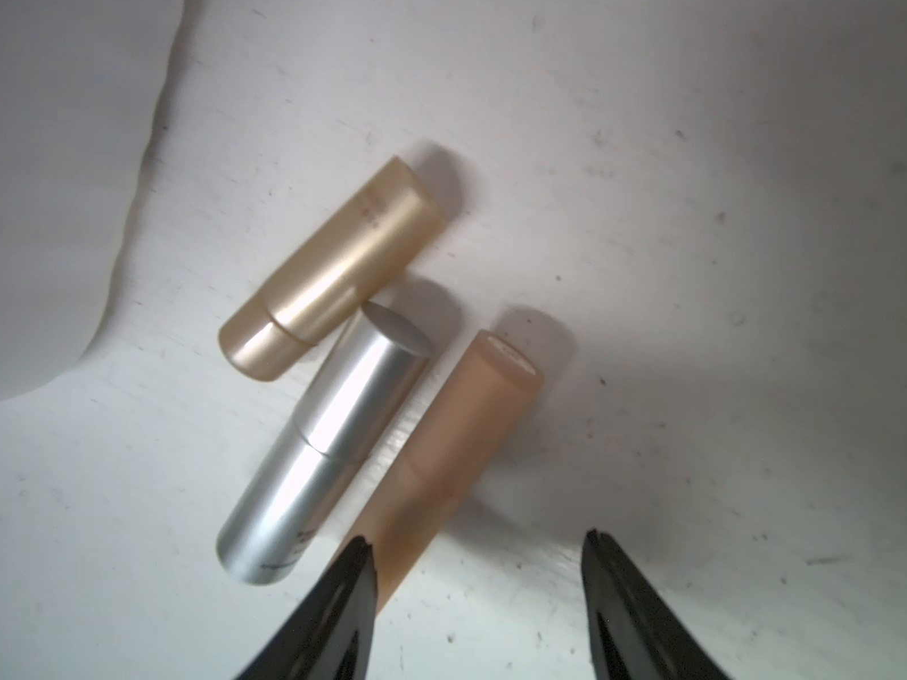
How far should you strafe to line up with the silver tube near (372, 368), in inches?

Left 1.0 inches

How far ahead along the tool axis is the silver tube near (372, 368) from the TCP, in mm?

About 16 millimetres

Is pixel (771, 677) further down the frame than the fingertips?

Yes

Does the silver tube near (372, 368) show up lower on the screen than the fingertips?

No

